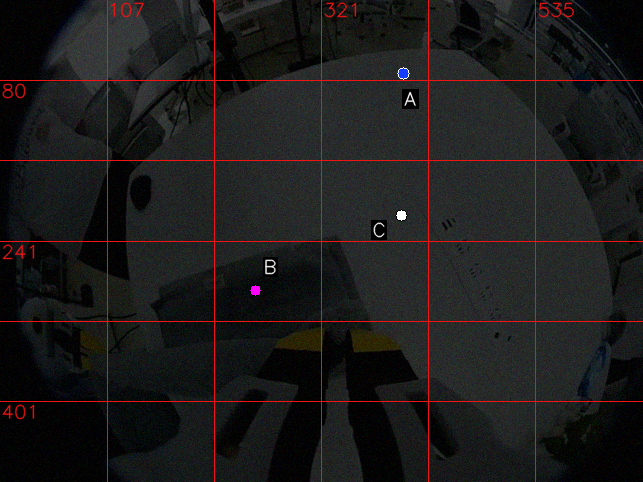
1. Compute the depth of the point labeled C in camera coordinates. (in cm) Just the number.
29
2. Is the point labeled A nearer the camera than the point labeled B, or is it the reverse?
point labeled B
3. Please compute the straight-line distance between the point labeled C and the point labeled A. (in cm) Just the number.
39
